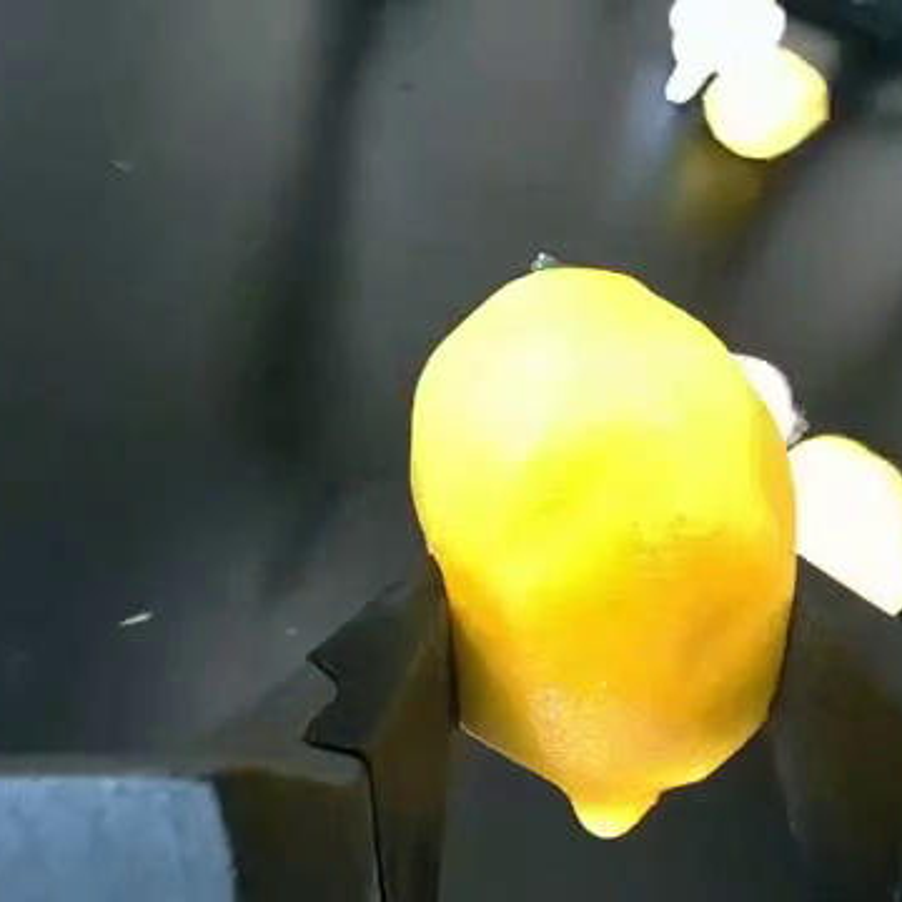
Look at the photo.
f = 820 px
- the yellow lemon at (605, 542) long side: 2.5 in
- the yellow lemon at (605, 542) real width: 1.6 in
